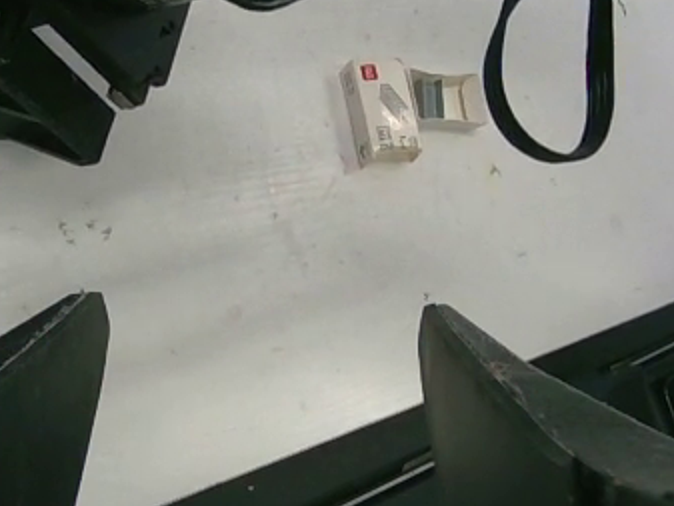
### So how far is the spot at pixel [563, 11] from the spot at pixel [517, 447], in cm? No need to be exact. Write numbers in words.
forty-nine centimetres

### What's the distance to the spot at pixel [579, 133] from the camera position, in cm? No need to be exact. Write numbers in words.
fifty centimetres

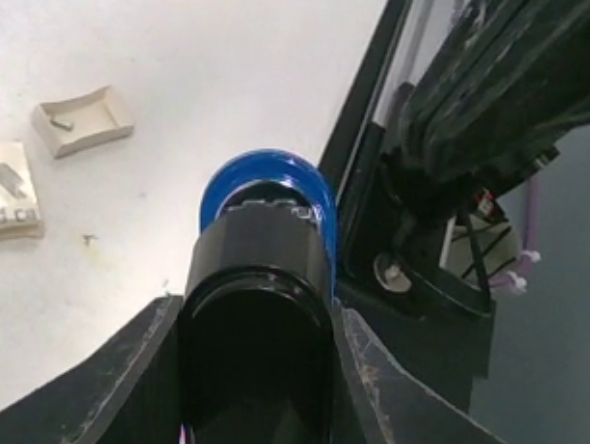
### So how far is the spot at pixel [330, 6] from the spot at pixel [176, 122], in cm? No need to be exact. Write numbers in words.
twenty centimetres

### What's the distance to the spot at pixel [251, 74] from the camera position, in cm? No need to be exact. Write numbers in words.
fifty-four centimetres

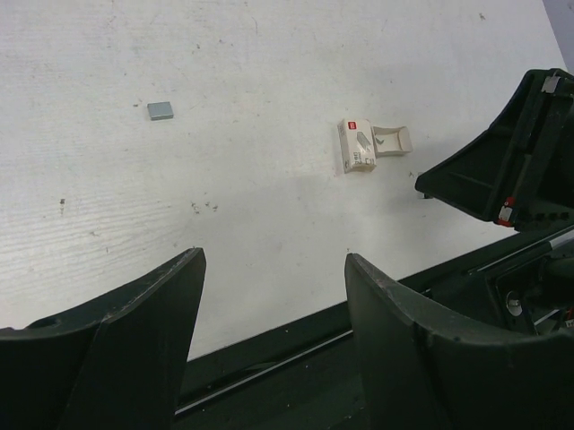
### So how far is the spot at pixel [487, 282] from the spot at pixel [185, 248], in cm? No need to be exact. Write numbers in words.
thirty-five centimetres

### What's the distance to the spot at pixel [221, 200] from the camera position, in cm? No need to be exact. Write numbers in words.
thirty-one centimetres

